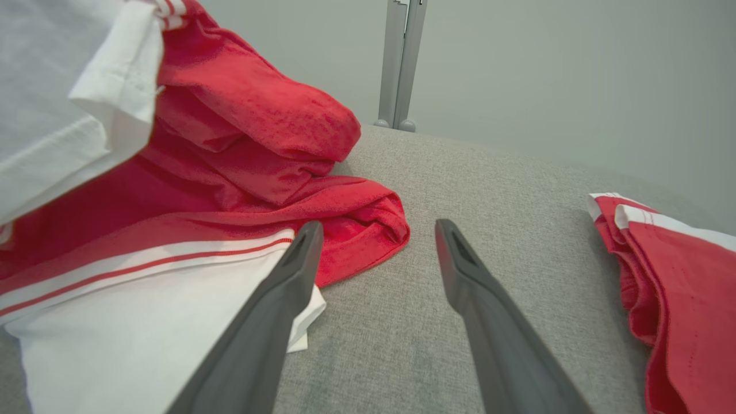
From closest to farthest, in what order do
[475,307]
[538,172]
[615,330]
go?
[475,307] < [615,330] < [538,172]

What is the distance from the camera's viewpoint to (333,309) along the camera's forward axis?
15.7cm

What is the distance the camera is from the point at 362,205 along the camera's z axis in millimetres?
183

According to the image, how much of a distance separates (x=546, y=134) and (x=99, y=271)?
2.268 feet

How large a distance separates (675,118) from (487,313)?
71.1 centimetres

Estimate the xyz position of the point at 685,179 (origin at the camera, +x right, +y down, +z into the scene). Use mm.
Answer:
(653, -53, 549)

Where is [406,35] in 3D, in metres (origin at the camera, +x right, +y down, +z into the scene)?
(0.074, -0.319, 0.529)

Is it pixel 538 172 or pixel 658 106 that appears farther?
pixel 658 106

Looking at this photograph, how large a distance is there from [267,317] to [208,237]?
12.5cm

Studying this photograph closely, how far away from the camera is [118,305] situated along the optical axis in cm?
14.5

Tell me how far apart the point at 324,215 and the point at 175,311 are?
94mm

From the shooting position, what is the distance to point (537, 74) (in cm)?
51.4

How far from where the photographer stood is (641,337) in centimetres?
14.5

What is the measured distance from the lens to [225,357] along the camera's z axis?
56 millimetres

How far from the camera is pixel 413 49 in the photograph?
542 mm

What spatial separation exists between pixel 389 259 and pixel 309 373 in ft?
0.261

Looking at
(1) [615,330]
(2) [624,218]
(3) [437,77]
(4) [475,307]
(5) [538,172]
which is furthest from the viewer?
(3) [437,77]

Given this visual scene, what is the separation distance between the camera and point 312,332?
148 millimetres

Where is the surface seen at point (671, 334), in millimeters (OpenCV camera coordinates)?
(145, 62, 127)

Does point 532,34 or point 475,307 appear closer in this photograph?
point 475,307

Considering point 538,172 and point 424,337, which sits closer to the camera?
point 424,337

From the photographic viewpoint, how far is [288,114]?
14.5 centimetres

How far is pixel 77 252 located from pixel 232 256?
0.087 m
